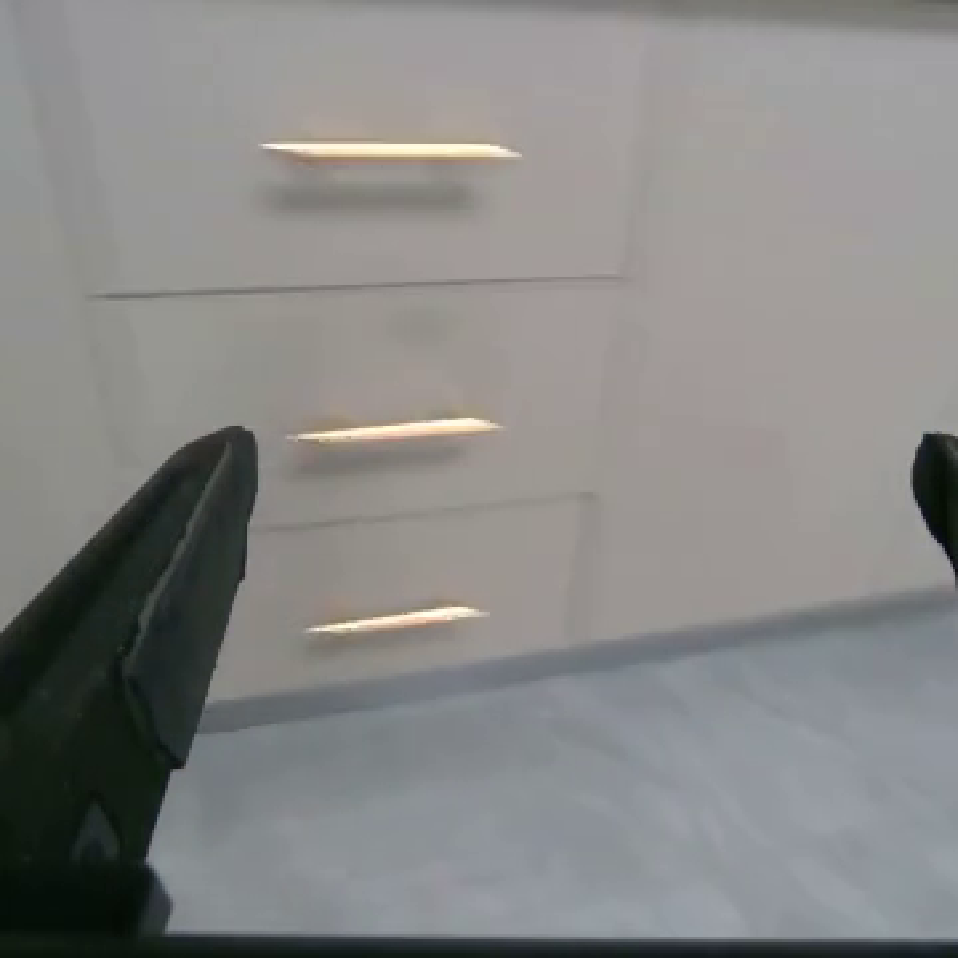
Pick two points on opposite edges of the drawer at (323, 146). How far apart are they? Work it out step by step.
Real size ≈ 39.4 cm
Edges: (54, 146), (632, 146)
Size in pixels = 632 - 54 = 578 px
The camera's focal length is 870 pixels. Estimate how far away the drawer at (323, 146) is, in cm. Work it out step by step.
Distance = focal length * real size / size in pixels = 870 * 39.4 / 578 = 59.3 cm
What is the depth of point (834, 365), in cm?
86.2
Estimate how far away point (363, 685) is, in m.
0.988
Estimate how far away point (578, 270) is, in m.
0.710
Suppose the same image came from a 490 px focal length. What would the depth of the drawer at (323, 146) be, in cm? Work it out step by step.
Distance = focal length * real size / size in pixels = 490 * 39.4 / 578 = 33.4 cm
